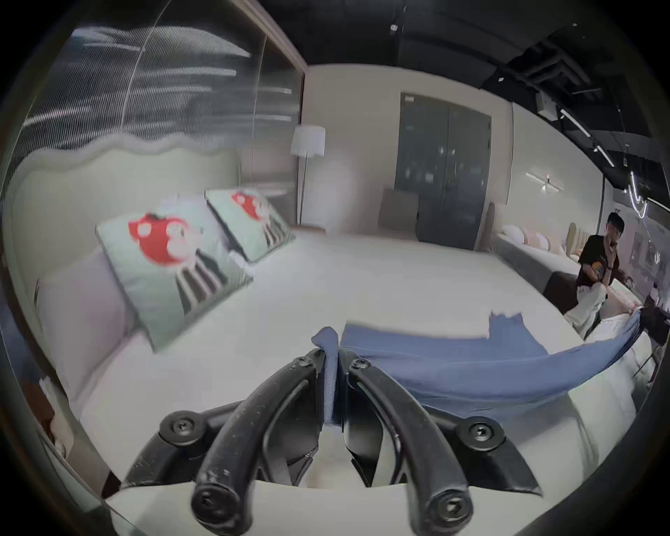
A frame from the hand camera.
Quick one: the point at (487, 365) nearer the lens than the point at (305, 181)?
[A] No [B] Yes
B
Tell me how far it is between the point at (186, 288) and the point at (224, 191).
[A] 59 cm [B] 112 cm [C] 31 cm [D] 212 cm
A
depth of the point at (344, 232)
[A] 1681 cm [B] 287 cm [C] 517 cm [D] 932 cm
B
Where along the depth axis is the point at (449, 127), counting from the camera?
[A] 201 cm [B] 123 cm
A
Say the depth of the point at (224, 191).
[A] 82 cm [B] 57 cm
A
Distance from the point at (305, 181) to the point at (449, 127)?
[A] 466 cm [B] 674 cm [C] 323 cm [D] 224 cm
D
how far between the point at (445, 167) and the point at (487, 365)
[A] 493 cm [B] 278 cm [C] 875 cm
B
